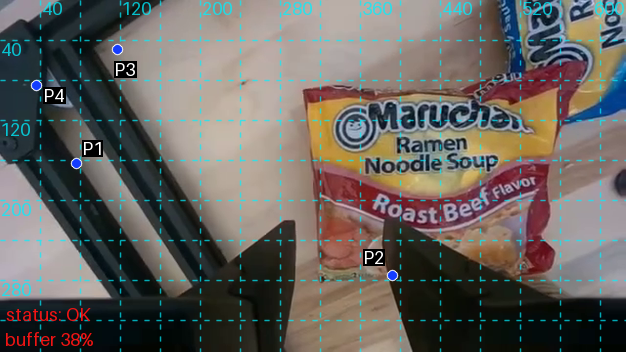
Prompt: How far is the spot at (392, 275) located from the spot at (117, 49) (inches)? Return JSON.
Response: {"answer_in": 8.5}

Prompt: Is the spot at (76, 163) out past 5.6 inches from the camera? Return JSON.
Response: {"answer": true}

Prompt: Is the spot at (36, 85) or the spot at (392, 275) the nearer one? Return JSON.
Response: {"answer": "spot at (392, 275)"}

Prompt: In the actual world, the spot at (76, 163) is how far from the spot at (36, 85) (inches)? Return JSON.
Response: {"answer_in": 2.1}

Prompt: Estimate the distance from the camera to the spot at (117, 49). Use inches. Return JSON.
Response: {"answer_in": 7.9}

